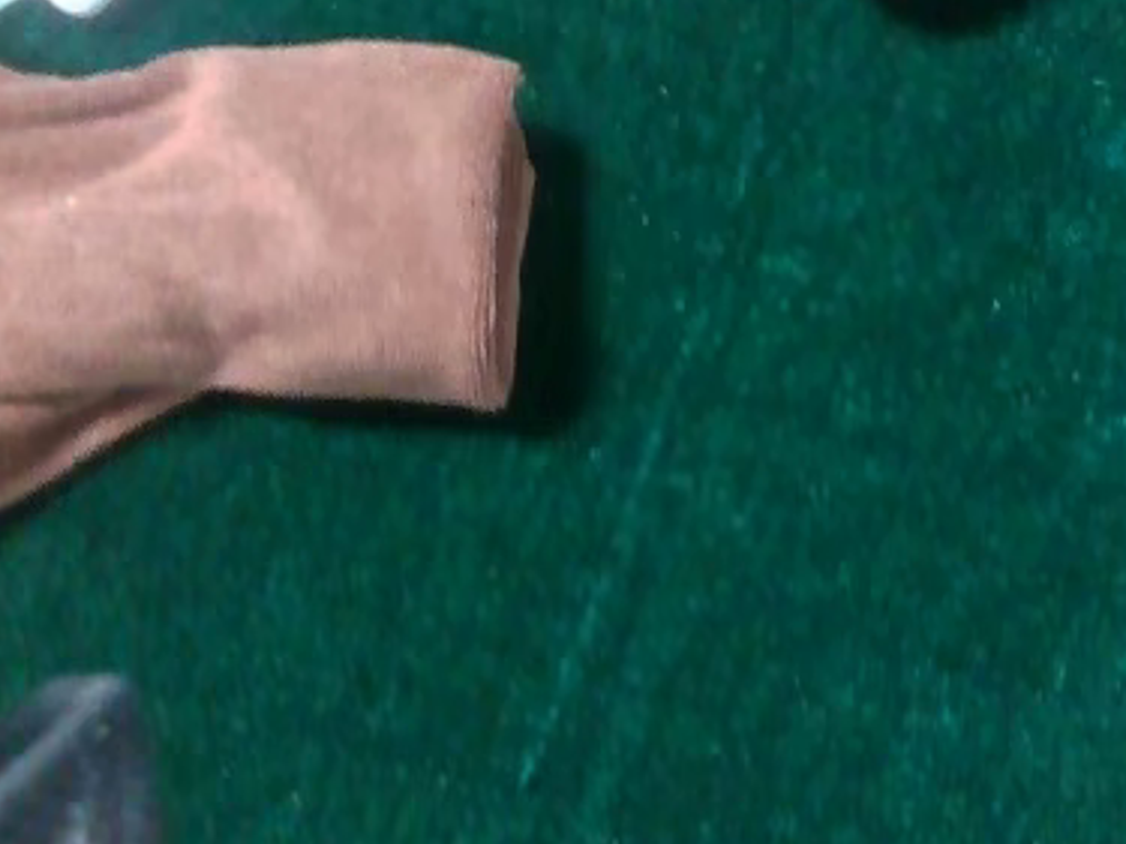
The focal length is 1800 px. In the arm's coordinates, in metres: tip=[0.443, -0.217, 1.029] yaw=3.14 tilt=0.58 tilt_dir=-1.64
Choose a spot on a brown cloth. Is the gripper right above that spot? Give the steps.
Brown cloth: pixel (76, 253)
Going straight down, the gripper lands at: (753, 708)
Offset right in the picture ≈ -0.147 m
Offset up in the picture ≈ 0.101 m
Picture right, in the arm's axes = (cos(yaw), sin(yaw)) = (cos(3.14), sin(3.14)) = (-1.000, 0.002)
Picture up, in the arm's axes = (-sin(yaw), cos(yaw)) = (-0.002, -1.000)
Move = offset right · picture right + offset up · picture up = -0.147 · (-1.000, 0.002) + 0.101 · (-0.002, -1.000) = (0.147, -0.101) m
Target = tip + move = (0.443, -0.217) + (0.147, -0.101) = (0.590, -0.318) m
Distance to move = √(0.147² + (-0.101)²) = 0.178 m
Lined up (within 0.02 m)? 0.178 ≥ 0.02, so no
